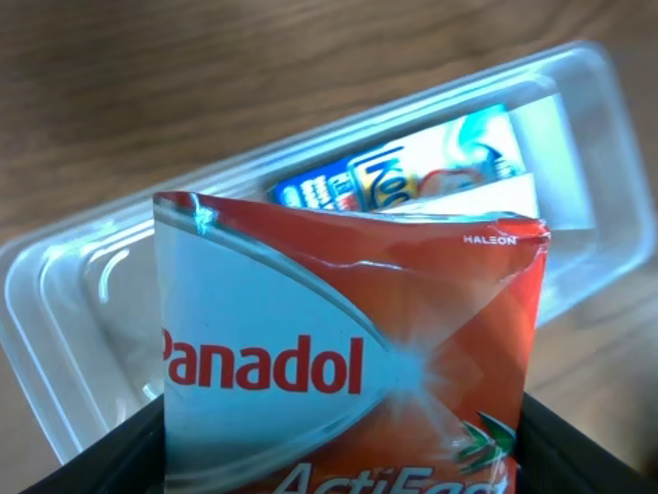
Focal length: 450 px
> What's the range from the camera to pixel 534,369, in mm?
360 mm.
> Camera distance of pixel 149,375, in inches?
10.6 in.
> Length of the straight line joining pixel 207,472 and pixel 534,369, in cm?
34.6 cm.
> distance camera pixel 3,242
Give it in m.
0.247 m.
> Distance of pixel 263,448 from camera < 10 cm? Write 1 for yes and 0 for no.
1
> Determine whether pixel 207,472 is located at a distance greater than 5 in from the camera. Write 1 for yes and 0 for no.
0
